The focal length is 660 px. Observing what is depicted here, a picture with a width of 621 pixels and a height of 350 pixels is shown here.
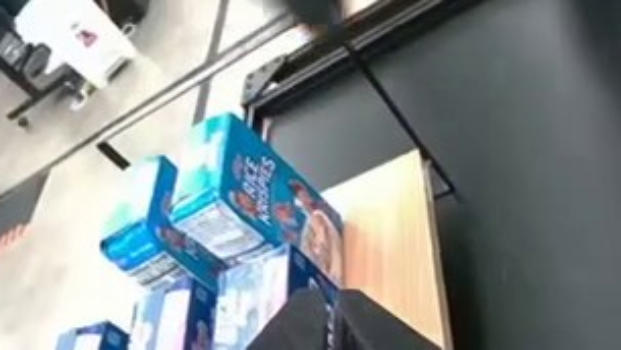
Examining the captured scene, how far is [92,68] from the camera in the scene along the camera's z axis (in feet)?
12.48

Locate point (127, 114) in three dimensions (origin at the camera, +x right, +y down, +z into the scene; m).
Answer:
(-0.976, -0.316, 3.454)

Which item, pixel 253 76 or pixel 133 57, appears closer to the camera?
pixel 253 76

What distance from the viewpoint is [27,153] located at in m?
4.05

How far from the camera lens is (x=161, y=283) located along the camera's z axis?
0.41 m

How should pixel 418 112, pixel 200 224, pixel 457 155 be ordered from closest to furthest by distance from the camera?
pixel 200 224 < pixel 457 155 < pixel 418 112

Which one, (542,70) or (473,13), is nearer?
(542,70)

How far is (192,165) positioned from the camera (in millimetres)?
394

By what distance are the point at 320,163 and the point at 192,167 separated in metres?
0.24

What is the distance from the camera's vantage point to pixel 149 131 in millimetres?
3179

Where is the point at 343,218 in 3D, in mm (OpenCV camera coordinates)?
(22, 32, 478)

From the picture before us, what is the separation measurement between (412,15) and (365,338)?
0.61 m

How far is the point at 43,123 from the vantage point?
13.925 feet

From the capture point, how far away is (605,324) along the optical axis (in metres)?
0.36

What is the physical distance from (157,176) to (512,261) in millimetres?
232

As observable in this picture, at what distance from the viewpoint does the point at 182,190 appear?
38.3 centimetres

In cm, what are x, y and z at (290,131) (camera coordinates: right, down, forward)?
(-2.3, -4.5, 68.5)

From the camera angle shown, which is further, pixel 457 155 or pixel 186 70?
pixel 186 70

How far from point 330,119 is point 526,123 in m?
0.21

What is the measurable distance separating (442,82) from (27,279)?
108.16 inches

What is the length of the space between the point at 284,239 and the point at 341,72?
338mm

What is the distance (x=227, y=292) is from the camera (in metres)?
0.29

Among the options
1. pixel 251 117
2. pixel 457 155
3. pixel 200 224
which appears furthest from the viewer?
pixel 251 117
